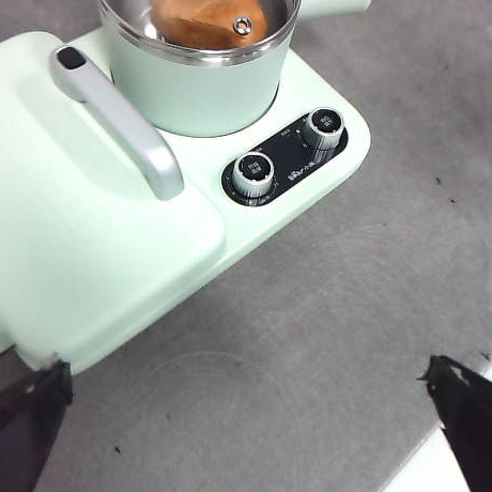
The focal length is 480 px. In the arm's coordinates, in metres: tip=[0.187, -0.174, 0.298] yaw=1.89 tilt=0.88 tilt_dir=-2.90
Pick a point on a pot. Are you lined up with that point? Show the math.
Pot: pixel (195, 87)
Going straight down, the gripper lands at: (221, 481)
Offset right in the picture ~ -0.029 m
Offset up in the picture ~ 0.259 m
Picture right, in the arm's axes = (cos(yaw), sin(yaw)) = (cos(1.89), sin(1.89)) = (-0.314, 0.949)
Picture up, in the arm's axes = (-sin(yaw), cos(yaw)) = (-0.949, -0.314)
Move = offset right * picture right + offset up * picture up = -0.029 * (-0.314, 0.949) + 0.259 * (-0.949, -0.314) = (-0.237, -0.109) m
New position = tip + move = (0.187, -0.174) + (-0.237, -0.109) = (-0.050, -0.283) m
Length of the move = sqrt((-0.237)**2 + (-0.109)**2) = 0.261 m
Lined up (within 0.02 m)? 0.261 >= 0.02, so no
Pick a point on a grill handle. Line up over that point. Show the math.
Grill handle: pixel (120, 122)
Going straight down, the gripper lands at: (221, 481)
Offset right in the picture ~ -0.078 m
Offset up in the picture ~ 0.213 m
Picture right, in the arm's axes = (cos(yaw), sin(yaw)) = (cos(1.89), sin(1.89)) = (-0.314, 0.949)
Picture up, in the arm's axes = (-sin(yaw), cos(yaw)) = (-0.949, -0.314)
Move = offset right * picture right + offset up * picture up = -0.078 * (-0.314, 0.949) + 0.213 * (-0.949, -0.314) = (-0.178, -0.141) m
New position = tip + move = (0.187, -0.174) + (-0.178, -0.141) = (0.009, -0.315) m
Length of the move = sqrt((-0.178)**2 + (-0.141)**2) = 0.227 m
Already lined up (within 0.02 m)? 0.227 >= 0.02, so no
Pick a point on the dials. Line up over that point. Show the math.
Dials: pixel (254, 177)
Going straight down, the gripper lands at: (221, 481)
Offset right in the picture ~ 0.020 m
Offset up in the picture ~ 0.217 m
Picture right, in the arm's axes = (cos(yaw), sin(yaw)) = (cos(1.89), sin(1.89)) = (-0.314, 0.949)
Picture up, in the arm's axes = (-sin(yaw), cos(yaw)) = (-0.949, -0.314)
Move = offset right * picture right + offset up * picture up = 0.020 * (-0.314, 0.949) + 0.217 * (-0.949, -0.314) = (-0.212, -0.049) m
New position = tip + move = (0.187, -0.174) + (-0.212, -0.049) = (-0.025, -0.223) m
Length of the move = sqrt((-0.212)**2 + (-0.049)**2) = 0.218 m
Already lined up (within 0.02 m)? 0.218 >= 0.02, so no
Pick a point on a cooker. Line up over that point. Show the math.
Cooker: pixel (41, 214)
Going straight down, the gripper lands at: (221, 481)
Offset right in the picture ~ -0.131 m
Offset up in the picture ~ 0.160 m
Picture right, in the arm's axes = (cos(yaw), sin(yaw)) = (cos(1.89), sin(1.89)) = (-0.314, 0.949)
Picture up, in the arm's axes = (-sin(yaw), cos(yaw)) = (-0.949, -0.314)
Move = offset right * picture right + offset up * picture up = -0.131 * (-0.314, 0.949) + 0.160 * (-0.949, -0.314) = (-0.111, -0.175) m
New position = tip + move = (0.187, -0.174) + (-0.111, -0.175) = (0.076, -0.349) m
Length of the move = sqrt((-0.111)**2 + (-0.175)**2) = 0.207 m
Already lined up (within 0.02 m)? 0.207 >= 0.02, so no
